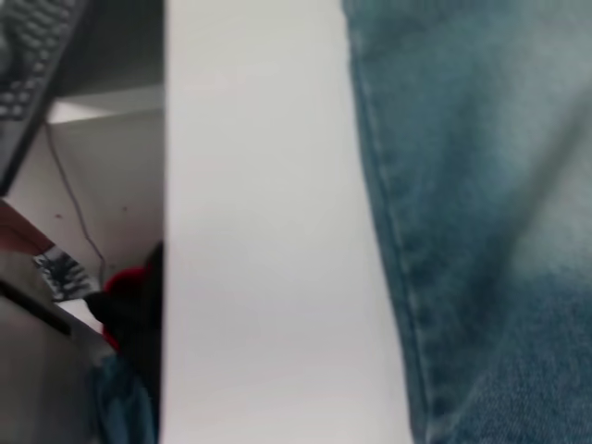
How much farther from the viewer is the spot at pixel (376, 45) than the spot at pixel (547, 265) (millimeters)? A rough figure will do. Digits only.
86
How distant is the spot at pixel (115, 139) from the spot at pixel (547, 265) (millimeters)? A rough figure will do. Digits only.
537
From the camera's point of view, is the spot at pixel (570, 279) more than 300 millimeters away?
No.
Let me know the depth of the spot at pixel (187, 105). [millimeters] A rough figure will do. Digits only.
329
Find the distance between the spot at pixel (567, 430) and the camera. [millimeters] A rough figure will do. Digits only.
204
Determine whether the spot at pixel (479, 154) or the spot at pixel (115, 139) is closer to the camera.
spot at pixel (479, 154)
